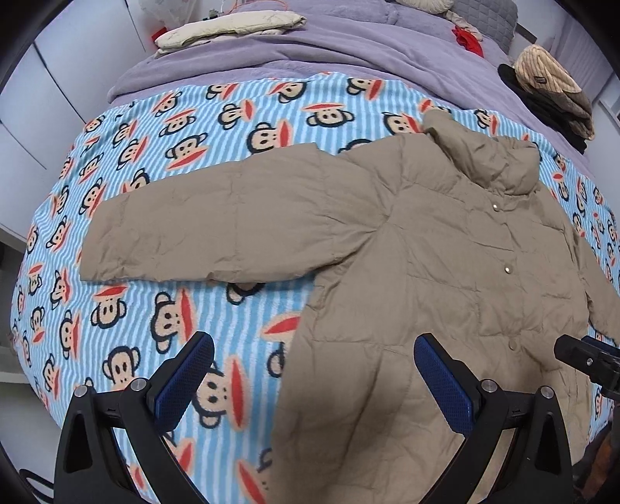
Identify whichever of the spot at pixel (358, 391) and the spot at pixel (483, 109) lies farther from the camera.
spot at pixel (483, 109)
Estimate the real-world distance between the spot at pixel (157, 261) and the spot at pixel (358, 391). [cm] Digits only.
26.4
How far from the camera would you say the spot at pixel (157, 261) is in cm? Digits only.
24.7
